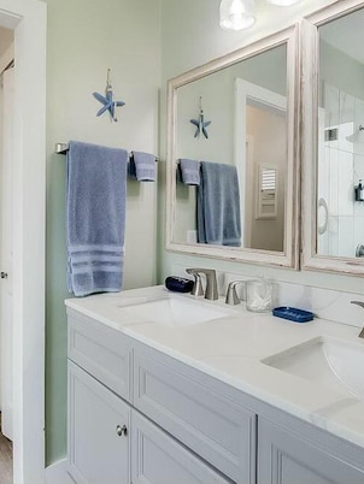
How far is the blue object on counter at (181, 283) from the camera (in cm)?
162.5
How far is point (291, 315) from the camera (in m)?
1.201
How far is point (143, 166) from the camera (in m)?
1.746
